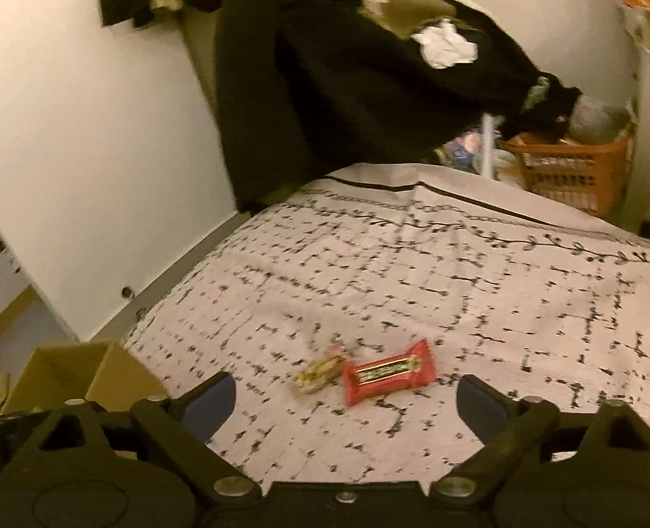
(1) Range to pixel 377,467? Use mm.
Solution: Around 224 millimeters.
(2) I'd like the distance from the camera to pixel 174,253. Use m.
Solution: Looks like 1.442 meters.
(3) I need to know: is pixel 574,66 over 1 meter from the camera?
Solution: No.
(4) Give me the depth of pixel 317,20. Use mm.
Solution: Its depth is about 402 millimeters.
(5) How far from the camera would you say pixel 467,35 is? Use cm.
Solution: Close to 45.9 centimeters.
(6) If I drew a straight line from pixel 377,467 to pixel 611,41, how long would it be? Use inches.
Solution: That's roughly 31.3 inches.
